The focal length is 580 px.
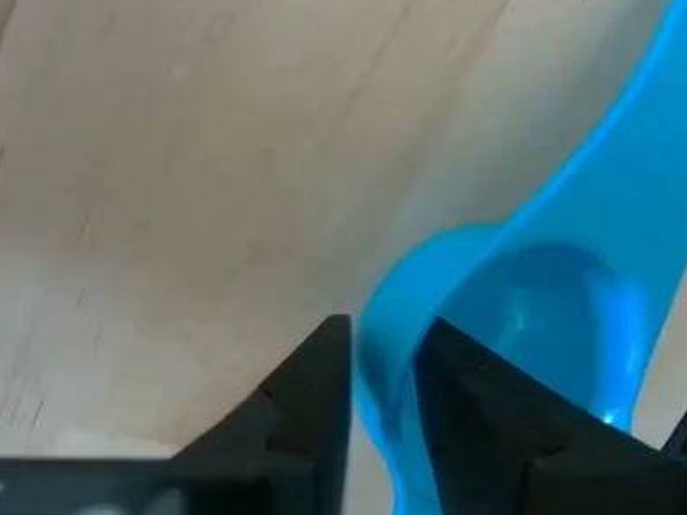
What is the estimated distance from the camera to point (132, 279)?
105 mm

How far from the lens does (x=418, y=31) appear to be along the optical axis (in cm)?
10.8

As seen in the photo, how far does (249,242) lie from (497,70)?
0.06 m

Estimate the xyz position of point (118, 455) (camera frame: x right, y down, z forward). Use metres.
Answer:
(-0.047, 0.041, 0.119)

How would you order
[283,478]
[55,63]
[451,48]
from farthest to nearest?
[451,48] → [55,63] → [283,478]

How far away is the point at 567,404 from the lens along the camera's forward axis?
0.07 m

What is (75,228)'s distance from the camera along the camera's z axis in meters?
0.10

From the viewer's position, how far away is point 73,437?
0.371 ft

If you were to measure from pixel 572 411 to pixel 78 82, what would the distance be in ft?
0.28

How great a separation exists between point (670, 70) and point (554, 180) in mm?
35

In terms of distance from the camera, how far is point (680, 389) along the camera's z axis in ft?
0.62

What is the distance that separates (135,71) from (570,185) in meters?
0.08

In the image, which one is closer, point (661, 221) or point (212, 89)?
point (212, 89)

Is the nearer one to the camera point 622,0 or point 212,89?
point 212,89

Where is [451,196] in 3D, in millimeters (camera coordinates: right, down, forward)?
(24, -13, 126)

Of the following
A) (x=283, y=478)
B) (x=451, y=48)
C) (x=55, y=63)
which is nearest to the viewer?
(x=283, y=478)

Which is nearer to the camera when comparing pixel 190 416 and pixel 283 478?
pixel 283 478

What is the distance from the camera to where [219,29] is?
95 millimetres

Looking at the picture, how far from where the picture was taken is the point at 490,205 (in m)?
0.13

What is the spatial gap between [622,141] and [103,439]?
0.12 metres

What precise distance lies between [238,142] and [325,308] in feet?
0.13

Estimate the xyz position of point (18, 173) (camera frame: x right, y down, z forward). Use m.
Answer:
(-0.052, -0.014, 0.091)

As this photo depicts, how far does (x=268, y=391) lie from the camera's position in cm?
7.4
